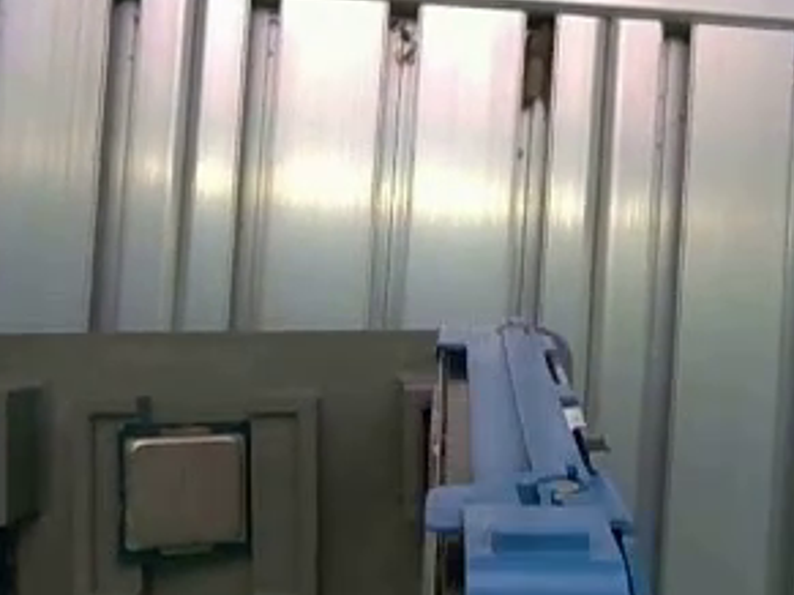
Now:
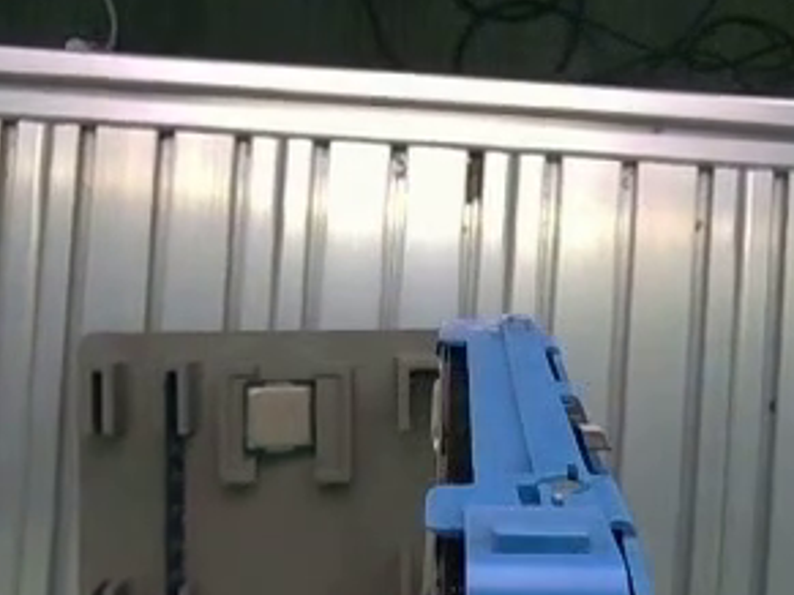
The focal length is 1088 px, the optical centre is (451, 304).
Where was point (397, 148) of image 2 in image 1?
[399, 9]
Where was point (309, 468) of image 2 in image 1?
[241, 584]
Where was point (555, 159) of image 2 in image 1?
[677, 33]
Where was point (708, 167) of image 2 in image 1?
out of view
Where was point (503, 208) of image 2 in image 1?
[588, 118]
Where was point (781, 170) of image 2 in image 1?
out of view
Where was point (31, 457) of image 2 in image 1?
out of view
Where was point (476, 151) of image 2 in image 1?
[538, 18]
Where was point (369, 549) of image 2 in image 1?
out of view
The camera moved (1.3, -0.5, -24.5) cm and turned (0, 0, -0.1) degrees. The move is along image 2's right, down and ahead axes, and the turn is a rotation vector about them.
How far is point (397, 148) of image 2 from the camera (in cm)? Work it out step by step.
Match in image 1: (399, 9)
Lens distortion: small
Corrected for the turn = (399, 9) rotated by (0, 0, 0.1) degrees = (400, 9)
Shift in y = 9 - 148 = -139 px
Pixels from centre = 9 - 304 = -295 px
Depth = (focal length * move down - pixels from centre * move ahead) / shift = (1088 * (-0.5) - (-295) * (-24.5)) / (-139) = (-544 - 7227.5) / (-139) = -7771.5 / (-139) = 55.9 cm
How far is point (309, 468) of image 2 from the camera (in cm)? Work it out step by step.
Match in image 1: (241, 584)
Lens distortion: small
Corrected for the turn = (241, 584) rotated by (0, 0, 0.1) degrees = (241, 584)
Shift in y = 584 - 468 = 116 px
Pixels from centre = 584 - 304 = 280 px
Depth = (focal length * move down - pixels from centre * move ahead) / shift = (1088 * (-0.5) - 280 * (-24.5)) / 116 = (-544 - (-6860)) / 116 = 6316 / 116 = 54.4 cm
